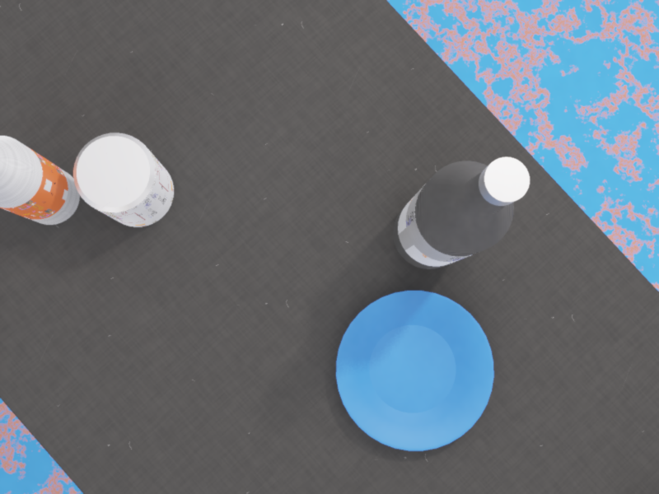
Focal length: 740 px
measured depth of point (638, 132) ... 1708 millimetres
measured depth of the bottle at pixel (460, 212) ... 564 millimetres
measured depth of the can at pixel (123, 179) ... 675 millimetres
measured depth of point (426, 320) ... 776 millimetres
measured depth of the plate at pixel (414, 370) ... 774 millimetres
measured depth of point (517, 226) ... 798 millimetres
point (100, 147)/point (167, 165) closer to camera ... point (100, 147)
